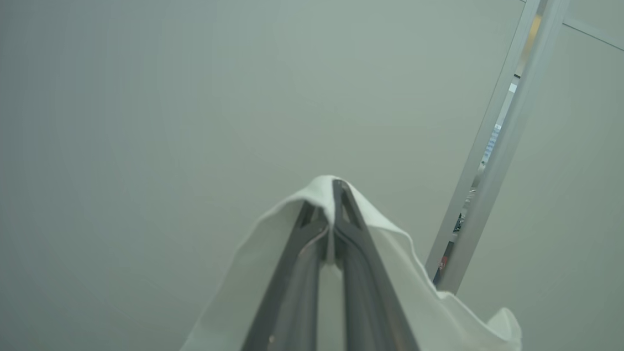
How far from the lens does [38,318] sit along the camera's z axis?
546 mm

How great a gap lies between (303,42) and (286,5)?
76 mm

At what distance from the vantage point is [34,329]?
1.799ft

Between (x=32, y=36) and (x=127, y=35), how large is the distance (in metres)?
0.196

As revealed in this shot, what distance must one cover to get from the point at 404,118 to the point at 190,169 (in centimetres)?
43.3

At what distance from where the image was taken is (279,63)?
1.717ft

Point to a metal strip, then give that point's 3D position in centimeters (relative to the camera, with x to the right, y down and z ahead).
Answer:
(498, 145), at (38.6, -6.3, 54.0)

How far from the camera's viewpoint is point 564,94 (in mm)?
521

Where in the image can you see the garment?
(232, 293)

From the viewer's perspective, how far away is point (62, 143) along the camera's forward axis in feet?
1.715

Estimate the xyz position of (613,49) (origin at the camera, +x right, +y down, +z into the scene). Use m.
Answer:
(0.635, -0.266, 0.511)

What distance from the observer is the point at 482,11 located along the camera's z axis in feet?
1.688

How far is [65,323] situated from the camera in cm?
54.7

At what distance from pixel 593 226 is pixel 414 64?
51.3 centimetres

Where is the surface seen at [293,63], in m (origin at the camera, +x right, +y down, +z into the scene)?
(-0.036, -0.218, 0.523)

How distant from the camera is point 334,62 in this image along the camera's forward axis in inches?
20.60
